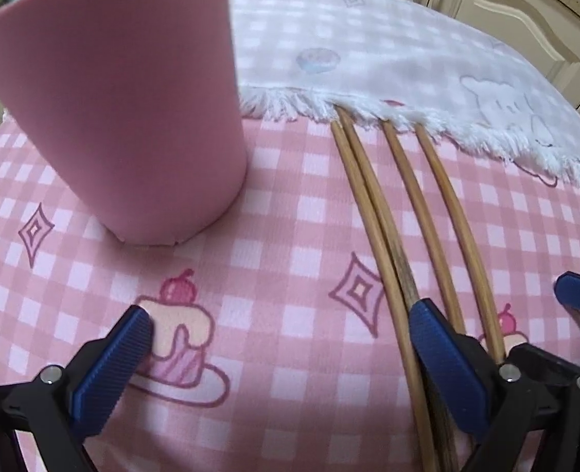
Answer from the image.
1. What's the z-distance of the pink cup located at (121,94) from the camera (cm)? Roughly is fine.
6 cm
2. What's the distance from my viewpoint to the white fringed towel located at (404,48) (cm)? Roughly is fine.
19 cm
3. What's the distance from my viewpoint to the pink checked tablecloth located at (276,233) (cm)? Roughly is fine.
13 cm
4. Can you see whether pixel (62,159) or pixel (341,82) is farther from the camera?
pixel (341,82)
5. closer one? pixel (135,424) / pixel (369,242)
pixel (135,424)
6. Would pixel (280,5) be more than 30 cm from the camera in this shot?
no
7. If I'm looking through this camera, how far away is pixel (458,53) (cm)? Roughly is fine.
20 cm
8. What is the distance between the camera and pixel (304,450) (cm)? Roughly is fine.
10 cm
